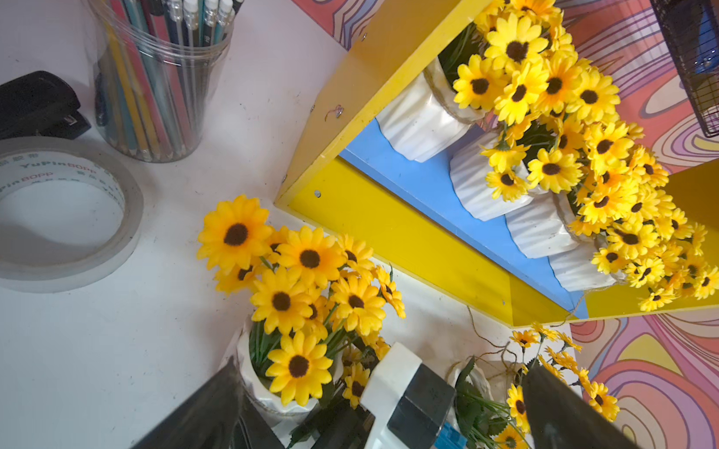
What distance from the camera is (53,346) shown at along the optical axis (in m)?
0.232

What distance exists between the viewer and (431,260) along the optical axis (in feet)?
1.581

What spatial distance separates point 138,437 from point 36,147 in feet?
0.701

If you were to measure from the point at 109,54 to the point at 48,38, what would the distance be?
15.8 cm

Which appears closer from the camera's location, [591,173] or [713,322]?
[591,173]

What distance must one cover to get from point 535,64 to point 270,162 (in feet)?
0.989

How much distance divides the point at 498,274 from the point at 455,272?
14.2cm

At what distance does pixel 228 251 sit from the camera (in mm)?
151

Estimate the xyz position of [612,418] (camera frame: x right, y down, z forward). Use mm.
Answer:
(295, 211, 322)

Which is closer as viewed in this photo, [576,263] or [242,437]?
[242,437]

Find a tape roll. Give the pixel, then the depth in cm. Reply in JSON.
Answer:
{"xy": [47, 214], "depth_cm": 24.9}

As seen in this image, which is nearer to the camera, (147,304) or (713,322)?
(147,304)

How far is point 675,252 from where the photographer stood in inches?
13.38

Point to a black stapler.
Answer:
(20, 105)

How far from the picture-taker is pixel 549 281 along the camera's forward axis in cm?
41.6

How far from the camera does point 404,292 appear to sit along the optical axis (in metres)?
0.439

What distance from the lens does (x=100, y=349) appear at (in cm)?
24.4

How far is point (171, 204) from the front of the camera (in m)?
0.301

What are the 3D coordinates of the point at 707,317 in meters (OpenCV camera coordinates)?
(0.763, 0.191, 0.585)
